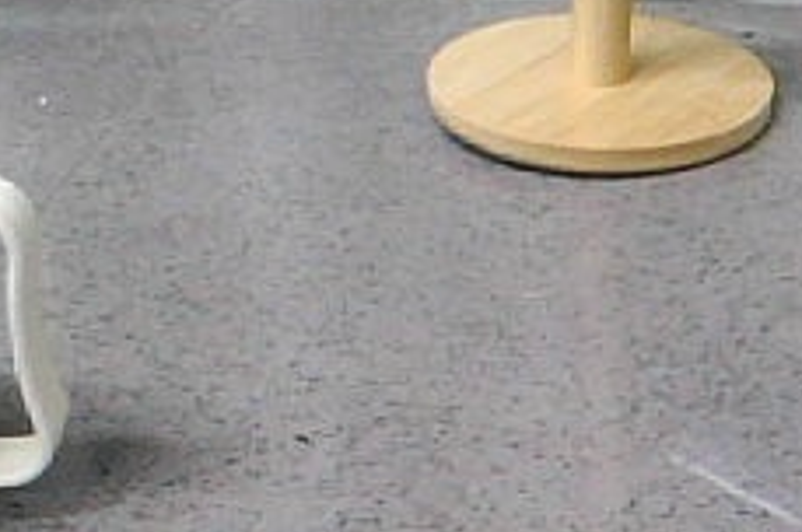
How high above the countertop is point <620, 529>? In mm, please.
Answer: 0 millimetres
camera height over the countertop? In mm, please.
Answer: 237 millimetres
